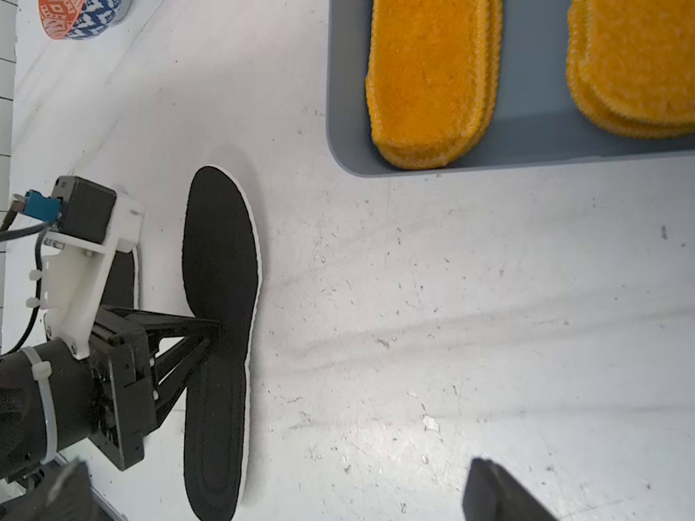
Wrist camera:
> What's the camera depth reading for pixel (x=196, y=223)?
33.9 cm.
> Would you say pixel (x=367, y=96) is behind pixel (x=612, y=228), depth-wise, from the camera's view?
Yep.
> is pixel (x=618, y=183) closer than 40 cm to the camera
Yep.
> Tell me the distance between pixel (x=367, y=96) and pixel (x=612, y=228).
12.5 cm.
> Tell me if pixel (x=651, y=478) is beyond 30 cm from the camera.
Nope.
